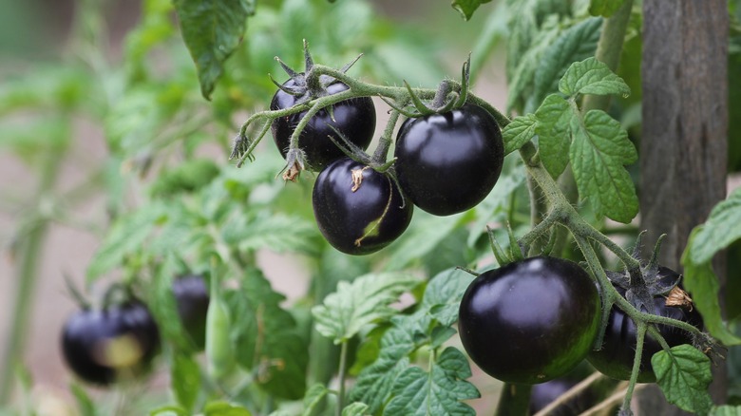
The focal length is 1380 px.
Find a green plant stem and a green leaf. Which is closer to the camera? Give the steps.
Green plant stem: at (332, 99), depth ≈ 59.2 cm
Green leaf: at (267, 337), depth ≈ 82.1 cm
Depths: 59.2 < 82.1
Answer: green plant stem
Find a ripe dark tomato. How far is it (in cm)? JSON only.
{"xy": [530, 319], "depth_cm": 57.9}
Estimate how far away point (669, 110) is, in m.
0.737
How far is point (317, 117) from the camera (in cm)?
61.2
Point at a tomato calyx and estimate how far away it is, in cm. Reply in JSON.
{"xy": [308, 80], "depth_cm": 60.0}
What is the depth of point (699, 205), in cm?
74.3
